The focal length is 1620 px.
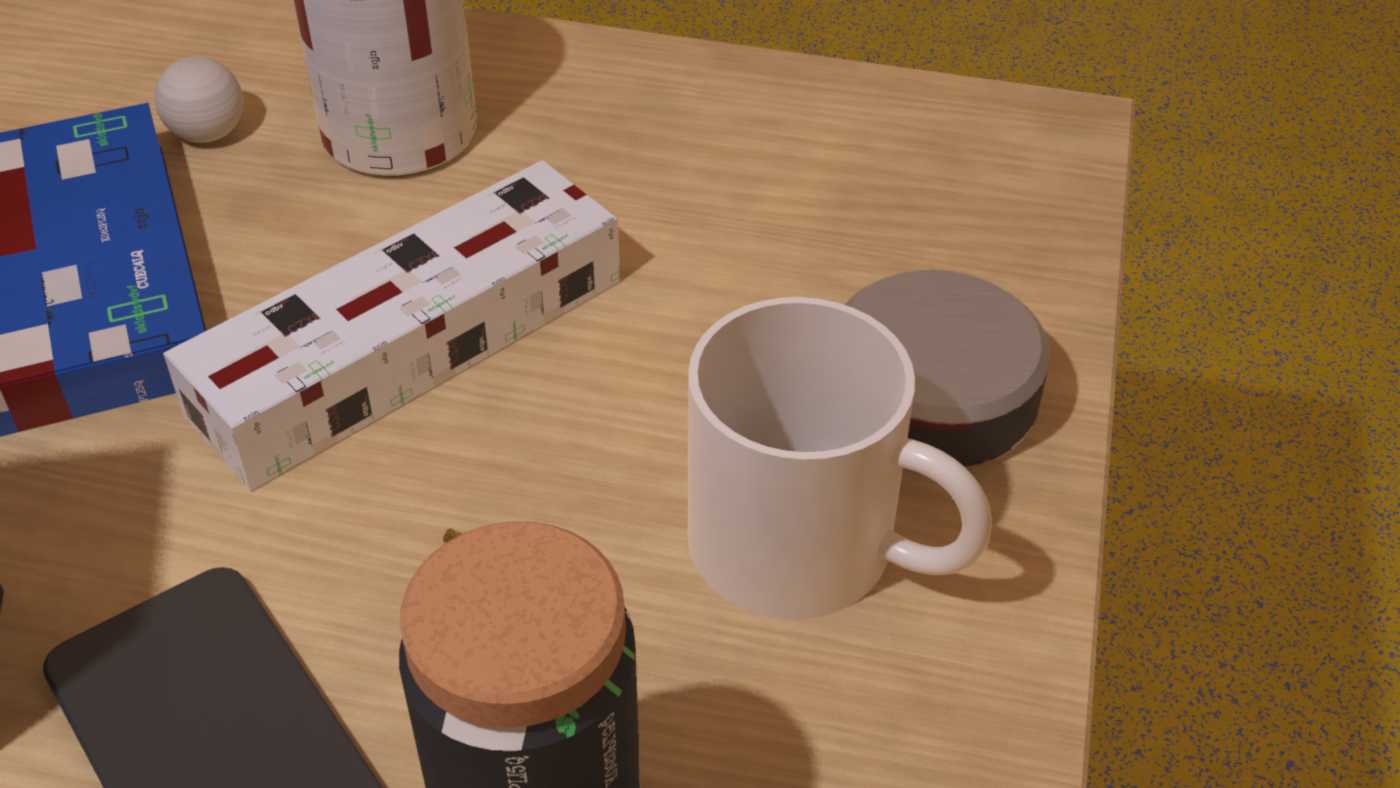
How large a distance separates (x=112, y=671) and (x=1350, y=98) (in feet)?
5.348

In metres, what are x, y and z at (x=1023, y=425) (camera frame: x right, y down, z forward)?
(0.125, 0.012, 0.629)

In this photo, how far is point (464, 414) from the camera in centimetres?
65.1

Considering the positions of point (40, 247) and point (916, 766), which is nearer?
point (916, 766)

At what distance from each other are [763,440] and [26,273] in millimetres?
312

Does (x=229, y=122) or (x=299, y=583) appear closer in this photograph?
(x=299, y=583)

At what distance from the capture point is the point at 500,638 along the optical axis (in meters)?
0.421

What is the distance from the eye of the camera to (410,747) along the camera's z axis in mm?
546

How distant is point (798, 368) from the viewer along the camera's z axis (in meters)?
0.594

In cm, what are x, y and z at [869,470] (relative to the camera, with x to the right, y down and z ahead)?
(5.6, 2.5, 53.5)

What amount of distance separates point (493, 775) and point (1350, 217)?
1474 mm

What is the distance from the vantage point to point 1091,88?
1.831 m

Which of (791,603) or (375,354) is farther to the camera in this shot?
(375,354)

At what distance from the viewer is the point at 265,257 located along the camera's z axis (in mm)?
715

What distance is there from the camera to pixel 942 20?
6.308 ft

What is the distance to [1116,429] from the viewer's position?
1.472 m

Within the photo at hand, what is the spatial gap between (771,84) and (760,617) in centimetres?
32.4
